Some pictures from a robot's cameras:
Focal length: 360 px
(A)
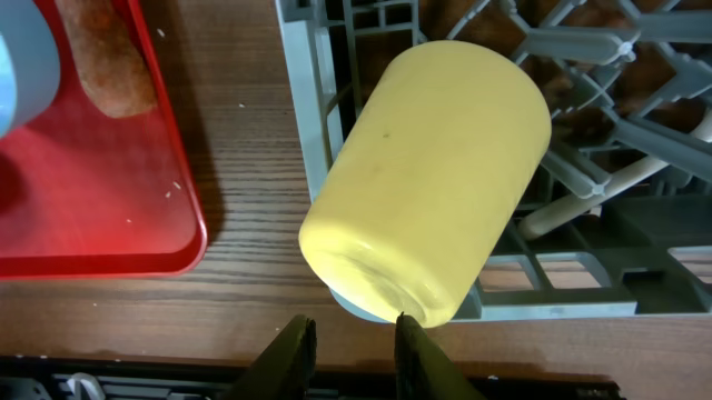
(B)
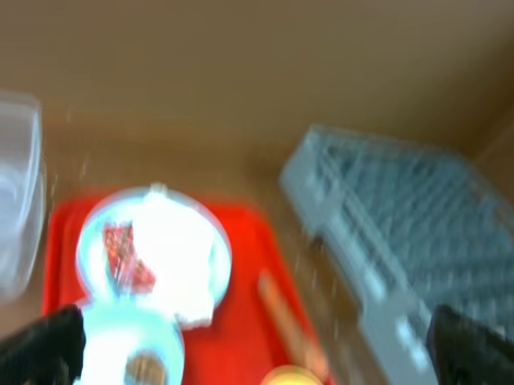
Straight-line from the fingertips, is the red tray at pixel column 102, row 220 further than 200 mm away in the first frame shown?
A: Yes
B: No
A
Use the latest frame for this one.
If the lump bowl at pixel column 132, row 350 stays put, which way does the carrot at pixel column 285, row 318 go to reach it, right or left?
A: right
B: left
B
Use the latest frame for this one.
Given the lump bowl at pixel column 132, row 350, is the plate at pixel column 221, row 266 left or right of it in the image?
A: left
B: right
B
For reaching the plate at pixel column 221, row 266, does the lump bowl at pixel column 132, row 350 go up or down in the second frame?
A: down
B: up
B
